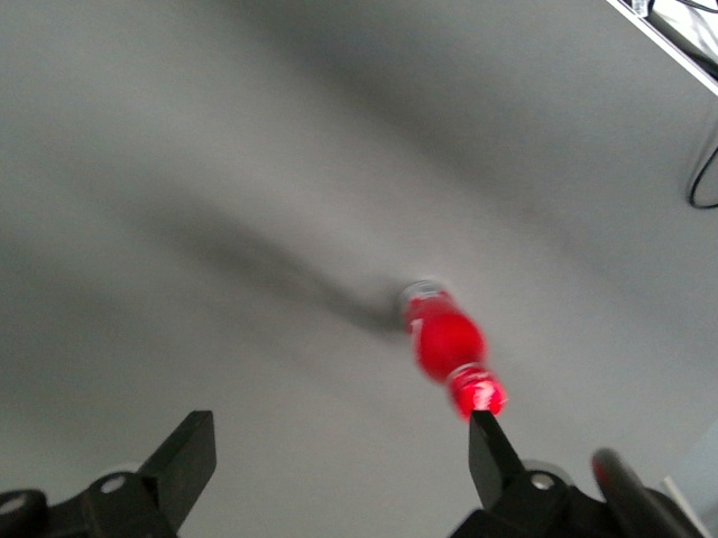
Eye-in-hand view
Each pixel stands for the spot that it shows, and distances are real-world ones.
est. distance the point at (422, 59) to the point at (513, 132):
105 millimetres
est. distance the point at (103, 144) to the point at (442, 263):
323 millimetres
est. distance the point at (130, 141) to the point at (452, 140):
287 millimetres
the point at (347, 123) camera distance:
385 millimetres
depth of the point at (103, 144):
378 millimetres
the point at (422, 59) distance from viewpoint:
379 millimetres
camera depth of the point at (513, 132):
395 millimetres
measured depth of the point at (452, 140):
393 millimetres
